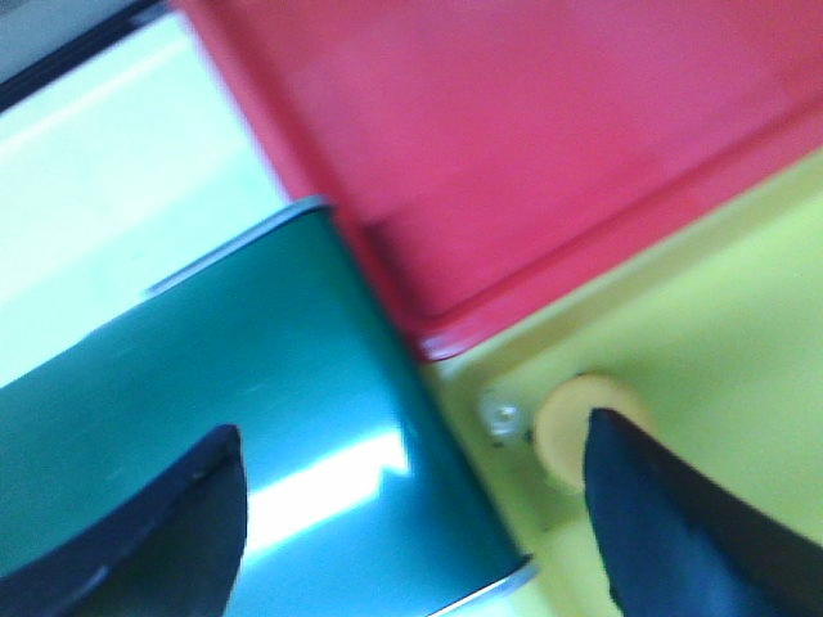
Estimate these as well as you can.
**Move the end effector until it points at the red tray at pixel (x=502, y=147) — how far in each direction, sideways and vertical?**
right: 41 mm, up: 30 mm

**How much approach distance remains between the fingertips and the red tray?**
215 mm

